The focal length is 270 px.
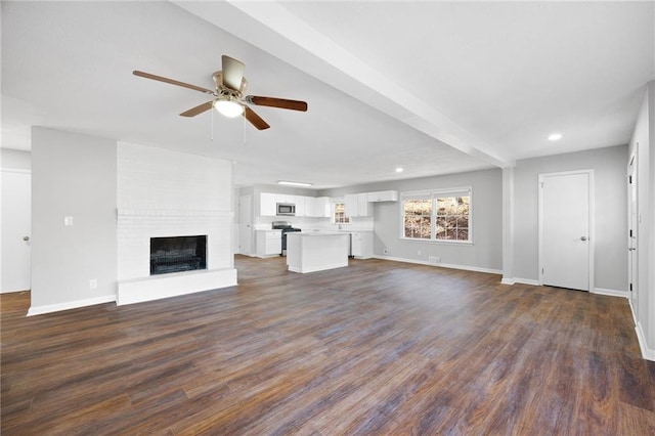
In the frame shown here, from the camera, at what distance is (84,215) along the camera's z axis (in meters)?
4.00

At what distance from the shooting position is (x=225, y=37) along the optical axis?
5.92 feet

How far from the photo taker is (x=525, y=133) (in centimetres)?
378

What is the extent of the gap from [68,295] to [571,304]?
7.37 metres

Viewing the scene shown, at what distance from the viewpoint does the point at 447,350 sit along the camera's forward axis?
261 cm

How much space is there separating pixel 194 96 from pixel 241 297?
9.97 ft

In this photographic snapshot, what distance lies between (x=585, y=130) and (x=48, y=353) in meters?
6.75

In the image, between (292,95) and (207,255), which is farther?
(207,255)

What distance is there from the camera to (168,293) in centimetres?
441

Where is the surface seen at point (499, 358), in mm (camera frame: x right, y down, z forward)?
(1580, 1289, 2461)

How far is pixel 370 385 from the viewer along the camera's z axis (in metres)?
2.05

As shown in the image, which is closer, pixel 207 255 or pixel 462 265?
pixel 207 255

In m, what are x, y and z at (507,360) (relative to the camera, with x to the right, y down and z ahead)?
(1.62, 1.29, 2.43)

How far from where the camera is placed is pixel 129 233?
14.4ft

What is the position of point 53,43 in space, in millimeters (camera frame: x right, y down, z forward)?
(-1894, -1207, 1858)

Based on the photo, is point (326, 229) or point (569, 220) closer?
point (569, 220)

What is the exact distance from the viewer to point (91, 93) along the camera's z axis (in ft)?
8.64

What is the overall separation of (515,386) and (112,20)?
3.74 meters

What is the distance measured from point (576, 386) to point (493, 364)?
0.54m

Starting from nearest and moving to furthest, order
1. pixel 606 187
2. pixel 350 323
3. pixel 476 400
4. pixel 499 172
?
pixel 476 400
pixel 350 323
pixel 606 187
pixel 499 172

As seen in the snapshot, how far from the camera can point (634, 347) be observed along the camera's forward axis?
267 centimetres

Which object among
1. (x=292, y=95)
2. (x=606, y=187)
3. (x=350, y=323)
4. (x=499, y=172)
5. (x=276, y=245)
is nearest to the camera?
(x=292, y=95)

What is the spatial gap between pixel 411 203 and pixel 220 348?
6651mm
